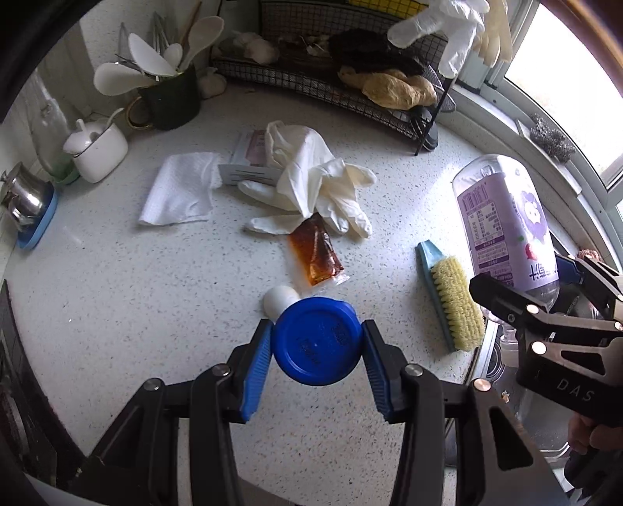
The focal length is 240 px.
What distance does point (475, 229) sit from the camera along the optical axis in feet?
0.375

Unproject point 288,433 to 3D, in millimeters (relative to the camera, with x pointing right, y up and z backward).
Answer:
(-20, -135, -152)

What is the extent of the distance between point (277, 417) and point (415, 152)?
340 millimetres

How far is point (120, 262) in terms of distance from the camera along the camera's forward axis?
0.188 metres

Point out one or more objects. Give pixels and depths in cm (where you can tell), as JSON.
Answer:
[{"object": "brown sauce packet", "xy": [317, 254], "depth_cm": 20.9}, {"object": "speckled counter", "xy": [116, 291], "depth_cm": 17.7}, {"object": "white tissue", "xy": [179, 191], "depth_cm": 21.5}, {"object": "wire rack", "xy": [323, 85]}, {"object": "yellow scrub brush", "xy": [455, 303], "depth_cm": 17.8}, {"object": "round blue lid", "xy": [316, 340], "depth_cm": 10.3}]

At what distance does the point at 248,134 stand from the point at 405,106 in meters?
0.195

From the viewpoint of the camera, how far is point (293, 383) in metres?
0.169

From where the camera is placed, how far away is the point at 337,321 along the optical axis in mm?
104

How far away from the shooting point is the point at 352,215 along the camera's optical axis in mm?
216

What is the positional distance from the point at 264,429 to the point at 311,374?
0.338ft

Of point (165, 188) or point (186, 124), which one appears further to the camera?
point (186, 124)

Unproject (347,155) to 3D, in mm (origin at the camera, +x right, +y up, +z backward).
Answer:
(41, 127, -266)

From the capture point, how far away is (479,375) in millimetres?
176

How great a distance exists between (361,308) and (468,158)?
31.5 cm

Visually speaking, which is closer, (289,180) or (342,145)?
(289,180)

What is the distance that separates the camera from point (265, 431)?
0.150 meters

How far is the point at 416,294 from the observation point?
206mm

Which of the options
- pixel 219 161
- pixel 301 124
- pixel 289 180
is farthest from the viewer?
pixel 301 124
